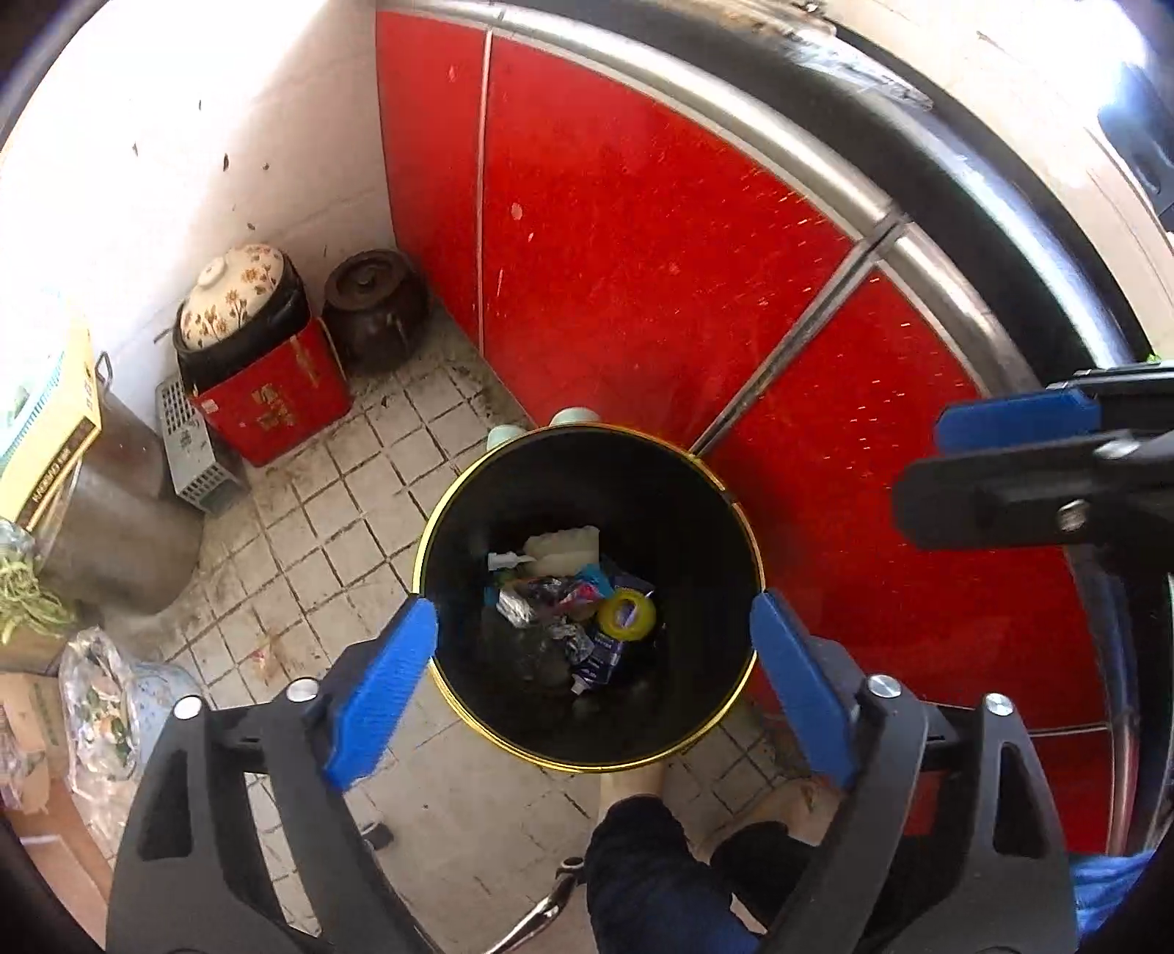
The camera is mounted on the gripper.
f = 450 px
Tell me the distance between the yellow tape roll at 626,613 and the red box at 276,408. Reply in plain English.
Estimated: 66.8 cm.
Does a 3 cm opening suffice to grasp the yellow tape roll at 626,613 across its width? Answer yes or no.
No
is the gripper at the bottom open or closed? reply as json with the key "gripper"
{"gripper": "open"}
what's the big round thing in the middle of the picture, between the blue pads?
a black trash bin with a yellow rim
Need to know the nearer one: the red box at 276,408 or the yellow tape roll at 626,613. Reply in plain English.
the yellow tape roll
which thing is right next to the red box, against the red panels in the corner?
a dark brown lidded pot
